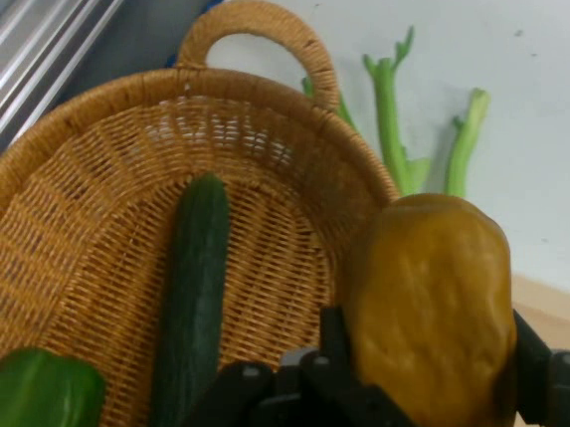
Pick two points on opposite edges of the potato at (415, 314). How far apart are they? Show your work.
Actual size: about 4.2 cm
Endpoints: (345, 320), (511, 307)
Apparent size = sqrt((511 - 345)^2 + (320 - 307)^2) = 167 px
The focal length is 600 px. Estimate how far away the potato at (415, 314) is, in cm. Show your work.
Depth = focal length * actual size / apparent size = 600 * 4.2 / 167 = 15.1 cm
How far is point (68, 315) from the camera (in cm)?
38.2
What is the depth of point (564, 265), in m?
0.437
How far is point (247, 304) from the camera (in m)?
0.398
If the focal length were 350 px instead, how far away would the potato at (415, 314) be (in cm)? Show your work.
Depth = focal length * actual size / apparent size = 350 * 4.2 / 167 = 8.8 cm
